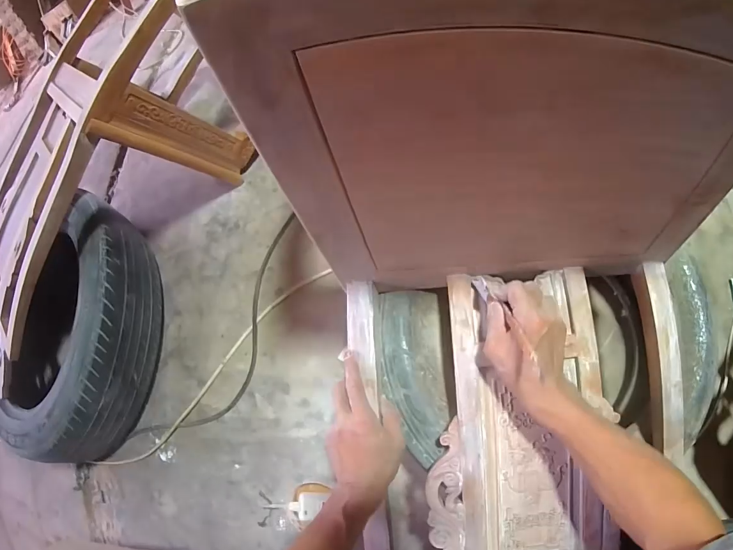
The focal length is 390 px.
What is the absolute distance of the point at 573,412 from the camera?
1.033 feet

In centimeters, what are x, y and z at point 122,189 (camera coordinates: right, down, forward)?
(-68.5, -24.2, 92.1)

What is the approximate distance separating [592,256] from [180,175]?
35.07 inches

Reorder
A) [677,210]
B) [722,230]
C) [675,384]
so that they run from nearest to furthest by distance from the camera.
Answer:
[677,210] < [675,384] < [722,230]

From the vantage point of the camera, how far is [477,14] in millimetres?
173

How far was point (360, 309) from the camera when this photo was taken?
47.9cm

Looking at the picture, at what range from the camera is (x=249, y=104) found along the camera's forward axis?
9.40 inches

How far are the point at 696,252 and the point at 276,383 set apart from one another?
2.974 feet

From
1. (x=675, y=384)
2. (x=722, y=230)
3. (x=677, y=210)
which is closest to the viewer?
(x=677, y=210)

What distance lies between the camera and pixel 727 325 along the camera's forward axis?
56.1 cm

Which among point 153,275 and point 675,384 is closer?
point 675,384

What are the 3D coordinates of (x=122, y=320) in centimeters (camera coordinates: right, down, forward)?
(-44.2, 7.1, 60.4)

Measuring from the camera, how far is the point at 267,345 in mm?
702

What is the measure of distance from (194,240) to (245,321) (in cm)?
24.1

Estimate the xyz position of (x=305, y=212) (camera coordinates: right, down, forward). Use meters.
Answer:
(-0.056, -0.057, 0.353)

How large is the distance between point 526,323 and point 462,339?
9.5 cm

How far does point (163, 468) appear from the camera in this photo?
2.142 feet

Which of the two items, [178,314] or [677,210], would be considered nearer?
[677,210]

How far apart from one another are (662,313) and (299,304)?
0.600 m

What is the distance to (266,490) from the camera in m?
0.610

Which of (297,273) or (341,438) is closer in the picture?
(341,438)

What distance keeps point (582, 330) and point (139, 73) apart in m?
1.425

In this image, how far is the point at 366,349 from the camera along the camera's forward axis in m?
0.465
